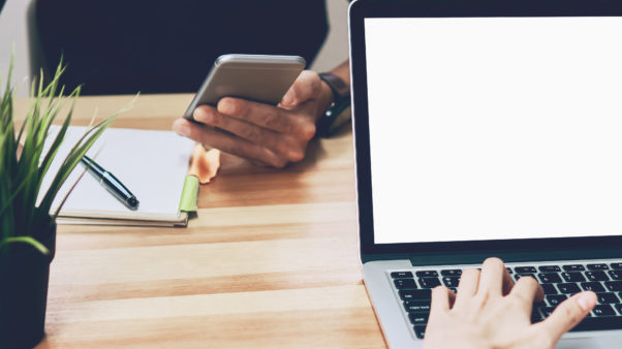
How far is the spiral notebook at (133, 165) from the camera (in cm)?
80.7
